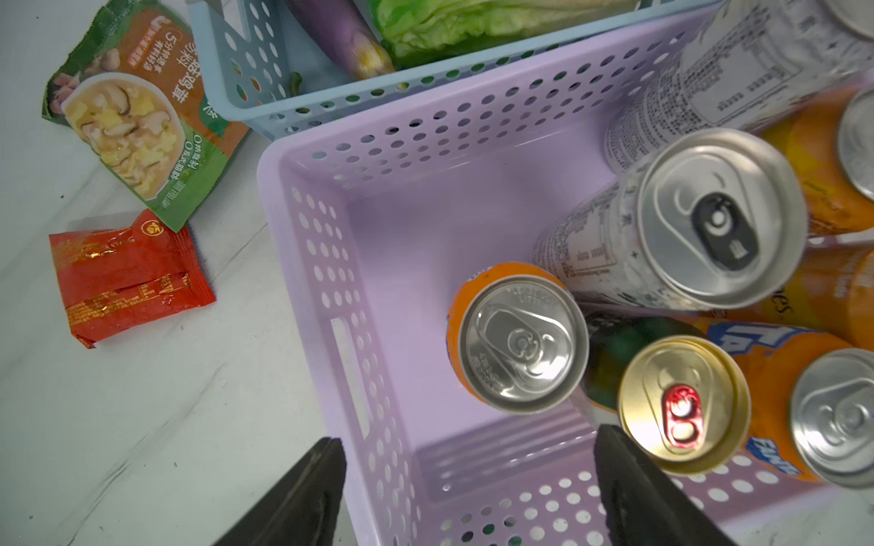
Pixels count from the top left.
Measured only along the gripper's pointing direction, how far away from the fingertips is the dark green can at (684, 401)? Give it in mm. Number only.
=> 27
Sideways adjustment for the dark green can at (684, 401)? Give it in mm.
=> right 96
